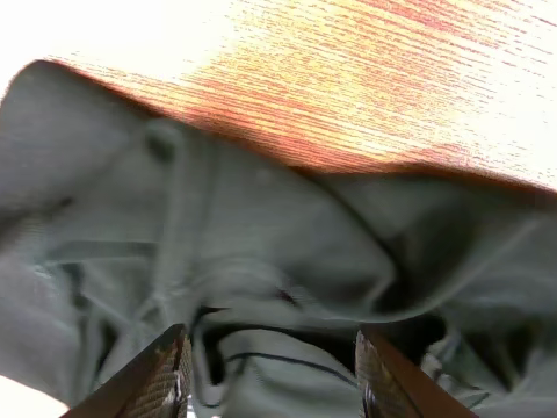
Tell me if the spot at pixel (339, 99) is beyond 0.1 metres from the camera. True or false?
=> True
